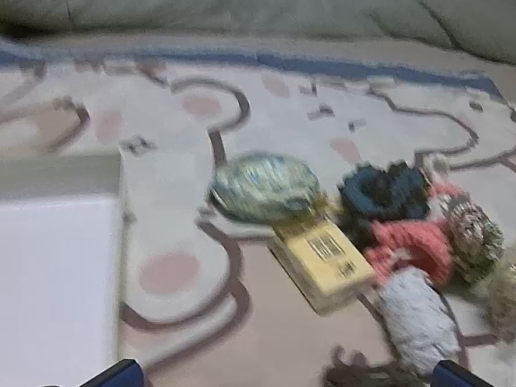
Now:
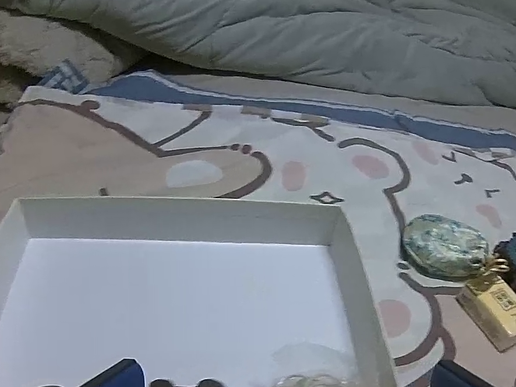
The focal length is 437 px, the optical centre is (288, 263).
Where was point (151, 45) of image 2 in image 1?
[14, 15]
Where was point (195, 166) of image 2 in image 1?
[16, 128]
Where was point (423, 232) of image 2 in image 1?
[232, 172]
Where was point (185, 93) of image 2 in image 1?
[26, 58]
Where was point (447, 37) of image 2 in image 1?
out of view
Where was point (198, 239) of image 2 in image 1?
out of view
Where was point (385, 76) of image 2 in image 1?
[257, 15]
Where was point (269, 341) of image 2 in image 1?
[31, 304]
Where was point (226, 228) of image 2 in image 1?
[14, 188]
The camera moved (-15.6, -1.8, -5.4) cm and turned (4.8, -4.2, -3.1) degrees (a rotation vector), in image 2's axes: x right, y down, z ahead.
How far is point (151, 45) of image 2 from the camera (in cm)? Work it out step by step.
In image 1: (14, 15)
Lens distortion: too large to triangulate
Depth ~ 61.7 cm
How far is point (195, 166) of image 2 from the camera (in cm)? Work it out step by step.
In image 1: (16, 128)
Lens distortion: too large to triangulate
Depth ~ 48.4 cm
